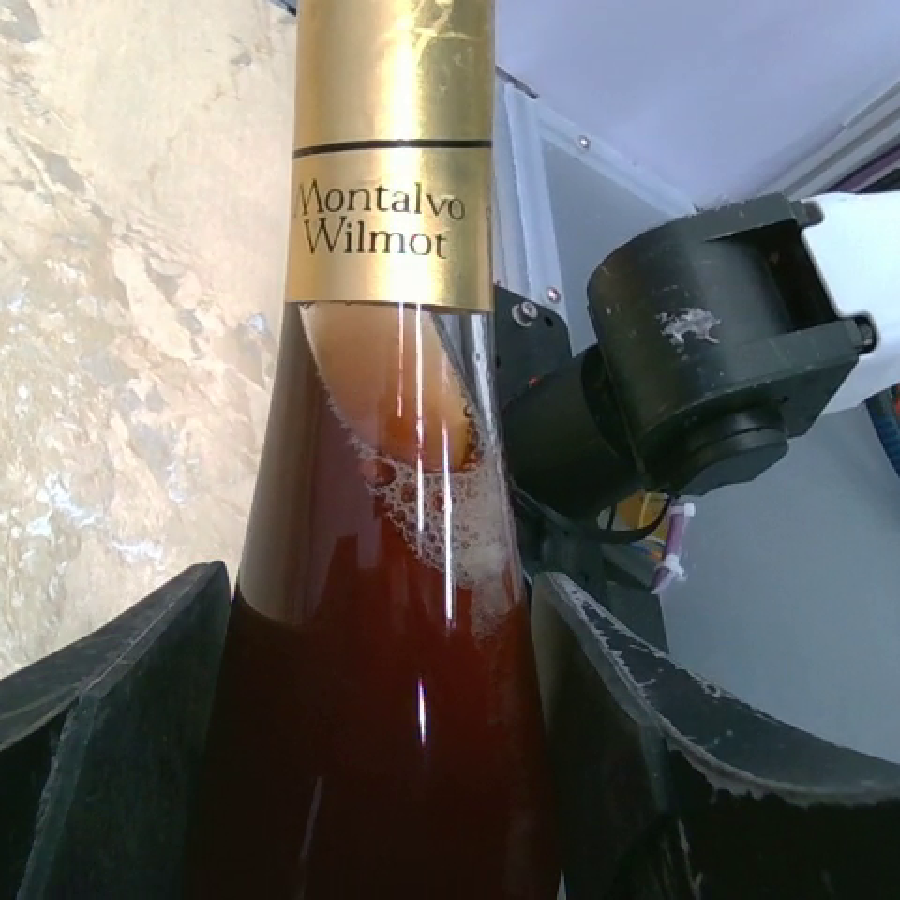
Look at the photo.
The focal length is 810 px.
**Question:** The gold-and-dark label @ 387,201 width? Roughly is fine.
**Answer:** Around 26 mm, I'd say.

**Question:** Based on this photo, what's the distance between the gold-and-dark label @ 387,201 and the bottle @ 375,779? Roughly is fine.
**Answer:** Straight line: 72 mm.

